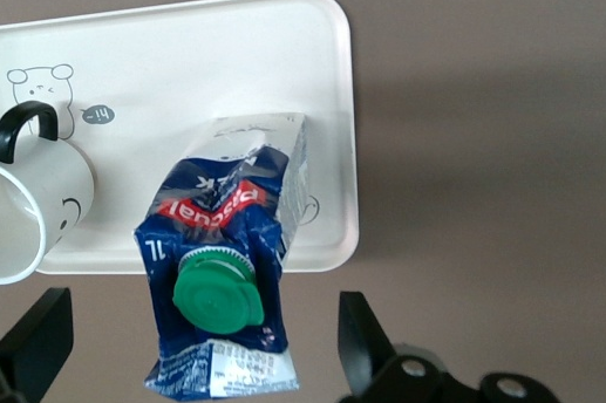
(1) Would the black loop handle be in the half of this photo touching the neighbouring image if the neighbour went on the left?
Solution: yes
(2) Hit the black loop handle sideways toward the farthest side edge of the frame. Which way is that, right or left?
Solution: right
